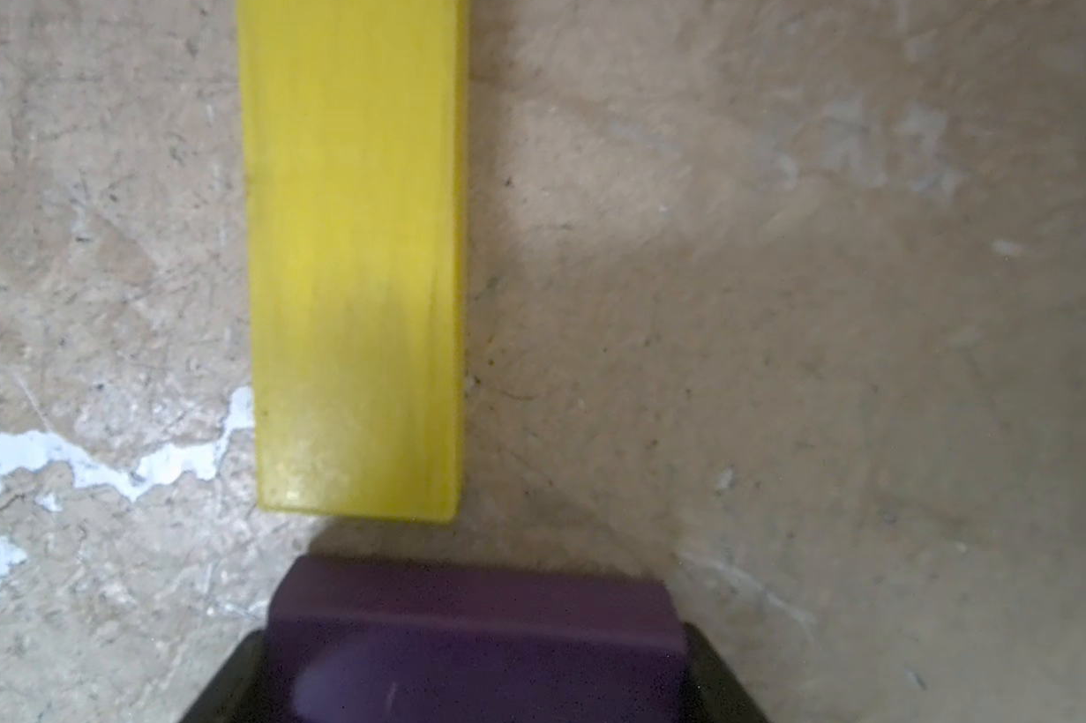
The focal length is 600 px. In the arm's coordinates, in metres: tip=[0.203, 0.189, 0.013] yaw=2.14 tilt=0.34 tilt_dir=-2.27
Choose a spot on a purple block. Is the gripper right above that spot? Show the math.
Purple block: at (476, 676)
Where the gripper would land: (465, 663)
Error right in the picture ≈ 0.002 m
Error up in the picture ≈ 0.006 m (measured parallel to the ground, though from here the point appears below the landing spot)
Picture right, in the arm's axes = (cos(yaw), sin(yaw)) = (cos(2.14), sin(2.14)) = (-0.539, 0.842)
Picture up, in the arm's axes = (-sin(yaw), cos(yaw)) = (-0.842, -0.539)
Move = error right × picture right + error up × picture up = 0.002 × (-0.539, 0.842) + 0.006 × (-0.842, -0.539) = (-0.006, -0.002) m
New position = tip + move = (0.203, 0.189) + (-0.006, -0.002) = (0.197, 0.187) m
Distance to move = √((-0.006)² + (-0.002)²) = 0.006 m
Lined up (within 0.02 m)? 0.006 < 0.02, so yes
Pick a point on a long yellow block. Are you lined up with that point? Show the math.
Long yellow block: at (353, 163)
Where the gripper would land: (465, 663)
Error right in the picture ≈ -0.015 m
Error up in the picture ≈ 0.071 m
Picture right, in the arm's axes = (cos(yaw), sin(yaw)) = (cos(2.14), sin(2.14)) = (-0.539, 0.842)
Picture up, in the arm's axes = (-sin(yaw), cos(yaw)) = (-0.842, -0.539)
Move = error right × picture right + error up × picture up = -0.015 × (-0.539, 0.842) + 0.071 × (-0.842, -0.539) = (-0.052, -0.051) m
New position = tip + move = (0.203, 0.189) + (-0.052, -0.051) = (0.151, 0.138) m
Distance to move = √((-0.052)² + (-0.051)²) = 0.073 m
Lined up (within 0.02 m)? 0.073 ≥ 0.02, so no
